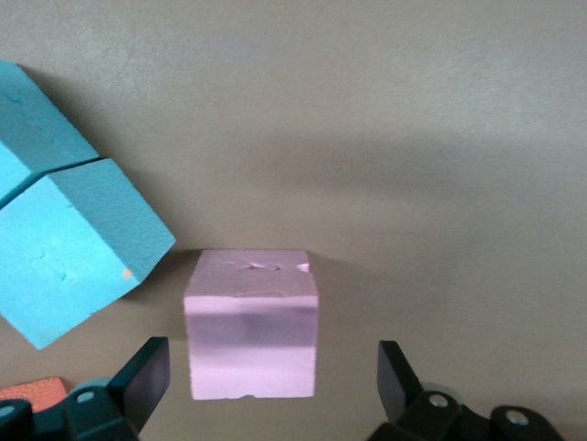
gripper-frame vertical shift to the pink block at pixel x=251, y=299: 1 in up
gripper lateral delta to the orange block at pixel x=43, y=394: 6 in to the left
